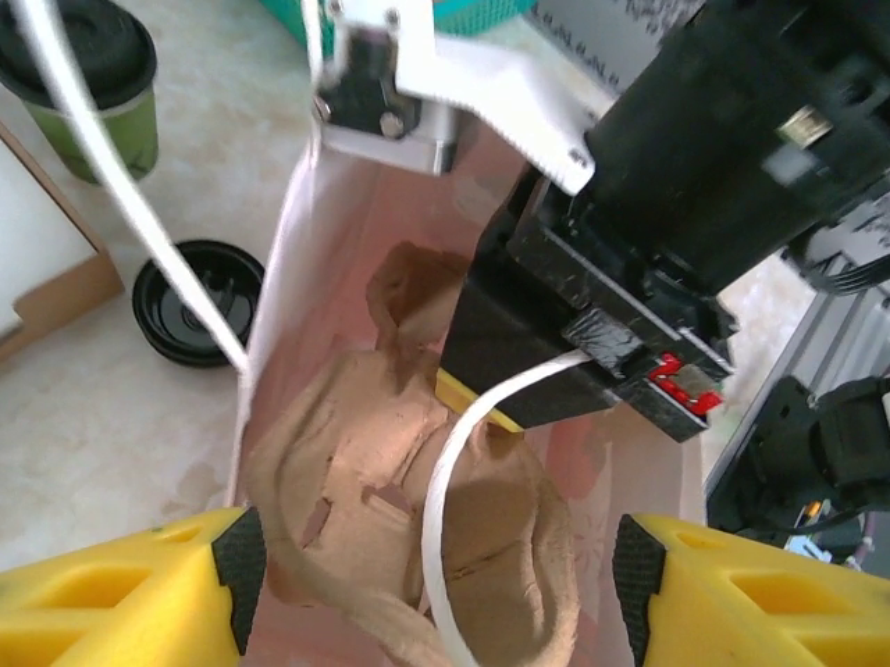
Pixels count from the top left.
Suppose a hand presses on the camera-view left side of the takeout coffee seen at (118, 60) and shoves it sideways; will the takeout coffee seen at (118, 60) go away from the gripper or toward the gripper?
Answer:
toward the gripper
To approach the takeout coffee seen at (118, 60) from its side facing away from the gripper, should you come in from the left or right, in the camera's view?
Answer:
left
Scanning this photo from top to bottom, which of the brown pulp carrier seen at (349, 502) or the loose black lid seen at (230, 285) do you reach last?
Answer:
the brown pulp carrier
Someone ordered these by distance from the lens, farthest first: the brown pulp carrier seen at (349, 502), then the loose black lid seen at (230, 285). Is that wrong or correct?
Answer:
wrong
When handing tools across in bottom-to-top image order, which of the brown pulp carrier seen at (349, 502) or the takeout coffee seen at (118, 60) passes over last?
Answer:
the takeout coffee
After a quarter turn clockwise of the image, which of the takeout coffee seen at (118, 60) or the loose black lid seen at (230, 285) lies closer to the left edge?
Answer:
the loose black lid
